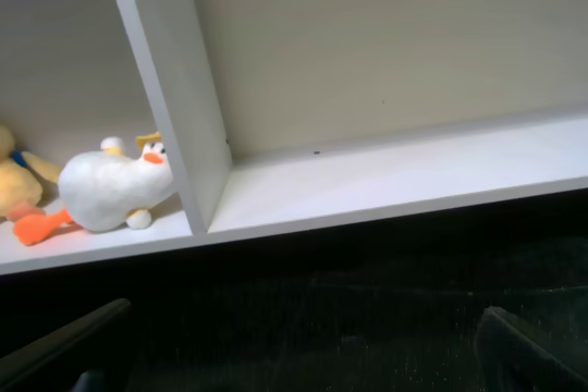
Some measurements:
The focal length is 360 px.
Input: Suppose the yellow plush duck at (5,190) stays put and the white plush duck at (111,185) is blown toward it. Would the white plush duck at (111,185) drift to the right in the photo?
Output: no
Input: If this shot were printed on clear film and looked at from the back, would the white plush duck at (111,185) appear on the left or right of the yellow plush duck at (5,190)?
Output: left
